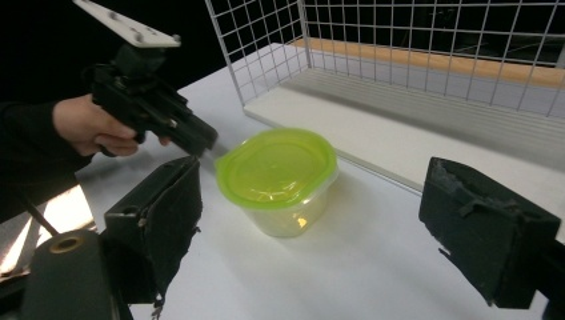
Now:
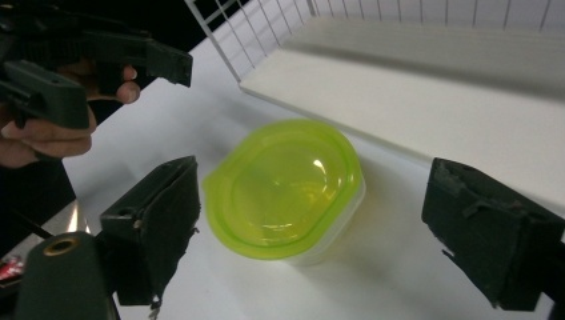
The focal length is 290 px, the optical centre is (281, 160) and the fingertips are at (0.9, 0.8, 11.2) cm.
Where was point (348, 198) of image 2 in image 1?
[324, 179]
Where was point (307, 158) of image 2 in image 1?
[298, 154]
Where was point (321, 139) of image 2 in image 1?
[312, 144]
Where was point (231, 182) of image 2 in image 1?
[238, 163]
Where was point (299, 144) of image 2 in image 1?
[294, 146]
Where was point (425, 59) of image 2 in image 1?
[390, 108]
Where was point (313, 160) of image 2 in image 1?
[303, 156]
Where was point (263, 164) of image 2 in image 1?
[264, 155]
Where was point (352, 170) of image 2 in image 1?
[330, 166]
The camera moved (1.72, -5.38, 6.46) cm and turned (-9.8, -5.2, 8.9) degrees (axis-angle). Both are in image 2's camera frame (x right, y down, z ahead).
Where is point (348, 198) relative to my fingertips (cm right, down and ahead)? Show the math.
In image 1: (324, 179)
Lens distortion: small
Without the rotation = (324, 179) rotated by (9.8, 5.2, -8.9) degrees = (350, 120)
Disparity in y = 120 − 198 = -78 px
Pixels from centre = 120 − 160 = -40 px
Depth = (focal length × move down − pixels from centre × move ahead) ÷ disparity = (290 × (-5.38) − (-40) × 6.46) ÷ (-78) = (-1560.2 − (-258.4)) ÷ (-78) = -1301.8 ÷ (-78) = 16.7 cm
Right of the camera = (x − centre x) × depth ÷ focal length = (348 − 281) × 16.7 ÷ 290 = 3.9 cm
Down from the camera = (y − centre y) × depth ÷ focal length = (198 − 160) × 16.7 ÷ 290 = 2.2 cm
Offset = (right, down, depth) − fingertips = (3.9, 2.2, 16.7) − (0.9, 0.8, 11.2) = (3.0, 1.4, 5.5) cm
Between the fingers? no
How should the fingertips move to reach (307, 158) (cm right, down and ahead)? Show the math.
In image 1: (298, 154)
Lens distortion: small
Without the rotation = (298, 154) rotated by (9.8, 5.2, -8.9) degrees = (320, 99)
Disparity in y = 99 − 158 = -59 px
Pixels from centre = 99 − 160 = -61 px
Depth = (focal length × move down − pixels from centre × move ahead) ÷ disparity = (290 × (-5.38) − (-61) × 6.46) ÷ (-59) = (-1560.2 − (-394.06)) ÷ (-59) = -1166.14 ÷ (-59) = 19.8 cm
Right of the camera = (x − centre x) × depth ÷ focal length = (307 − 281) × 19.8 ÷ 290 = 1.8 cm
Down from the camera = (y − centre y) × depth ÷ focal length = (158 − 160) × 19.8 ÷ 290 = -0.1 cm
Offset = (right, down, depth) − fingertips = (1.8, -0.1, 19.8) − (0.9, 0.8, 11.2) = (0.9, -0.9, 8.6) cm
Between the fingers? no
